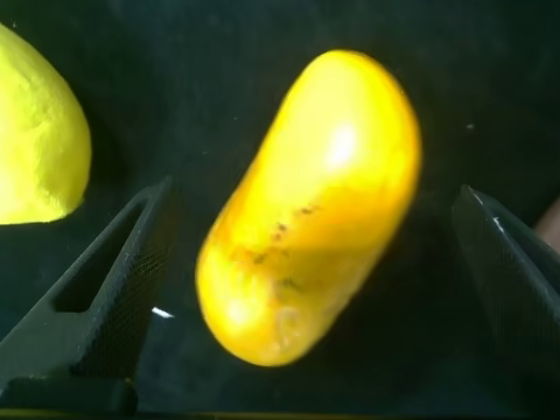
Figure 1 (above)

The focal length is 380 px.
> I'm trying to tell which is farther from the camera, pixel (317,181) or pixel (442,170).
pixel (442,170)
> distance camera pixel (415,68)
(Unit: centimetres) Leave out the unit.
14.3
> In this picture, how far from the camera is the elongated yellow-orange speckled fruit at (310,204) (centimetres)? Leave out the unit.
11.5
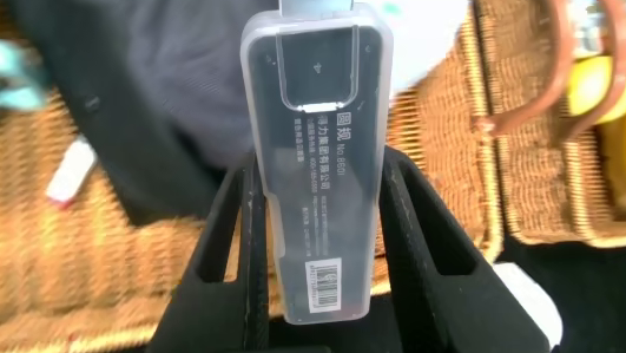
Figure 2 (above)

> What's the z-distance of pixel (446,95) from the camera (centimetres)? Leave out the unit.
29.2
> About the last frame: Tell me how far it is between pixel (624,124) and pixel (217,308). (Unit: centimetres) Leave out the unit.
42.7
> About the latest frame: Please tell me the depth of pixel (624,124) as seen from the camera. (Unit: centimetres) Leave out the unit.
36.5
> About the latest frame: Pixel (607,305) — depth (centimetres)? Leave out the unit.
39.6
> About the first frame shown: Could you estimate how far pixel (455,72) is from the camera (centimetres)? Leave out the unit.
14.3
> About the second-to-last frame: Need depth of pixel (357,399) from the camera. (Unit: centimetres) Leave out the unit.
20.6
